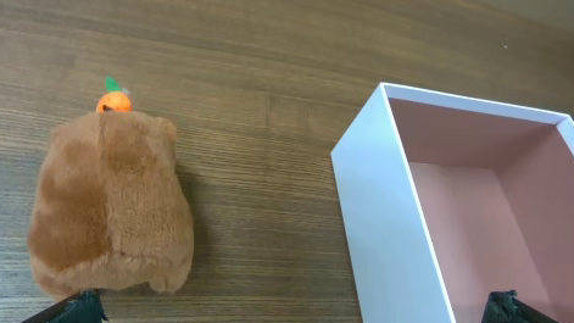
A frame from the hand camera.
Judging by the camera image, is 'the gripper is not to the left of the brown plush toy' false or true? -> true
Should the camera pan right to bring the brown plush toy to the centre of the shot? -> no
